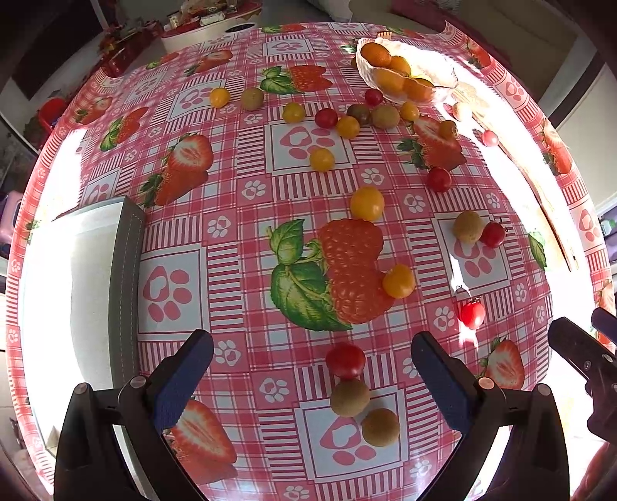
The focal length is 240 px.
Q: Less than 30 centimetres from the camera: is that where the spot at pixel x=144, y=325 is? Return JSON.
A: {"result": true}
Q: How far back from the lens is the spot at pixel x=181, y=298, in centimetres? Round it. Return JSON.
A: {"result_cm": 16}
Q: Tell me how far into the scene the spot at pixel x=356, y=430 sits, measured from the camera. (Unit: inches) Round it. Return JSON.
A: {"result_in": 5}
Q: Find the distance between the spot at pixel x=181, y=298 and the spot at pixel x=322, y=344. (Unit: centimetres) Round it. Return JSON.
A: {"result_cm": 11}
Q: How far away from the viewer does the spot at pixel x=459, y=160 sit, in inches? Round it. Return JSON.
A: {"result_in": 7}
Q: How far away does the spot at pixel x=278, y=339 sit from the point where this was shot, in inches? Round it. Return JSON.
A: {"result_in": 6}
